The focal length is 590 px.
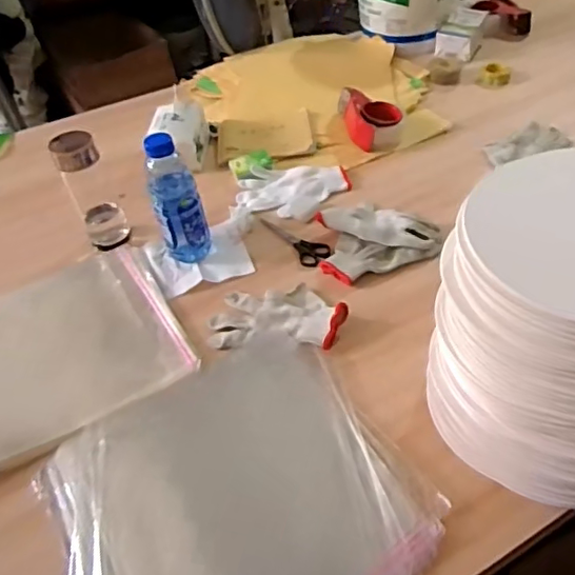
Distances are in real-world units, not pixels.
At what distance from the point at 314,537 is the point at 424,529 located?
0.369ft

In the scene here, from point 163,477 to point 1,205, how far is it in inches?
25.92

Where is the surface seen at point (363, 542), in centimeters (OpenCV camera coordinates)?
(7.8, 25.6, 59.4)

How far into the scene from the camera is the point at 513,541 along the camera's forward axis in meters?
0.578

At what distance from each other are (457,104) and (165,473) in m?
0.903

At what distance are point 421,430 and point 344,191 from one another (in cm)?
47.8

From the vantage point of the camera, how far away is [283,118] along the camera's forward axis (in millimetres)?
1154

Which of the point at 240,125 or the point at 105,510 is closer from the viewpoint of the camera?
the point at 105,510

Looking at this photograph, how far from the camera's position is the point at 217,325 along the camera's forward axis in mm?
823

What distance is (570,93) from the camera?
116.1 cm

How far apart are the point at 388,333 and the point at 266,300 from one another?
0.575 ft

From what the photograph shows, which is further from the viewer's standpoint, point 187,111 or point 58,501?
point 187,111

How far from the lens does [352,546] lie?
594 mm

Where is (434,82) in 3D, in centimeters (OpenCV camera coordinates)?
(31.7, -44.1, 123.5)

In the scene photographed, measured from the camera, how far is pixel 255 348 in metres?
0.789

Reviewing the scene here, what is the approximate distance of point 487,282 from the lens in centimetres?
50.3

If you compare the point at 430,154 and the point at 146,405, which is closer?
the point at 146,405

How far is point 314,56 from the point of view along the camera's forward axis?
1345 millimetres

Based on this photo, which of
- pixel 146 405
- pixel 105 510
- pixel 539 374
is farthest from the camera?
pixel 146 405

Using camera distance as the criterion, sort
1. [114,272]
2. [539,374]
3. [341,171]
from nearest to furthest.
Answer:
[539,374], [114,272], [341,171]

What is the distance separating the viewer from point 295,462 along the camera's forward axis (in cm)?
66.6

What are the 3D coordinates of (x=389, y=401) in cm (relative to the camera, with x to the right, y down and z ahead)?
(12.4, 13.8, 71.0)

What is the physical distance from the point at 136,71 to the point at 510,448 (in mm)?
1985
